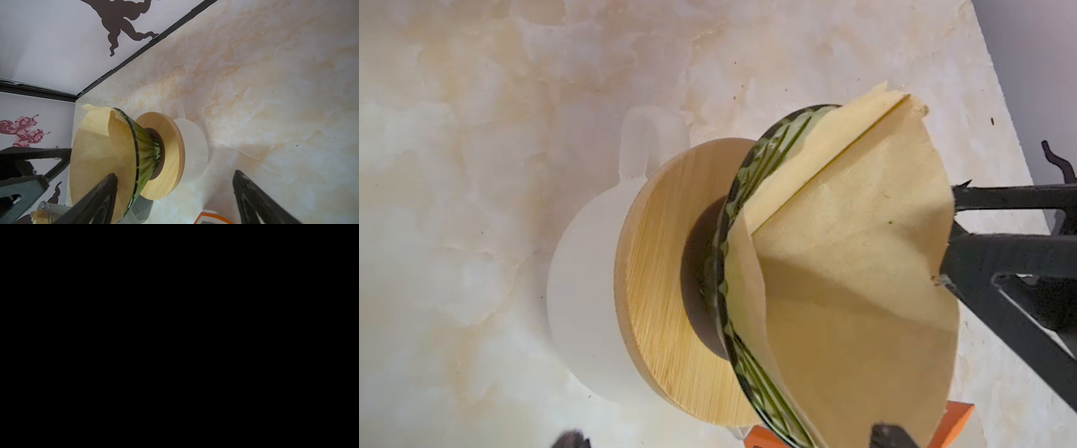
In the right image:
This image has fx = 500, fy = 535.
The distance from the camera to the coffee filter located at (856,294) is 16 centimetres.
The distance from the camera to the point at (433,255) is 22 centimetres.
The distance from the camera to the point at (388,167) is 22 centimetres.
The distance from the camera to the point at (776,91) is 34 centimetres.
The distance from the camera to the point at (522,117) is 25 centimetres.
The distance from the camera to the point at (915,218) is 16 centimetres.
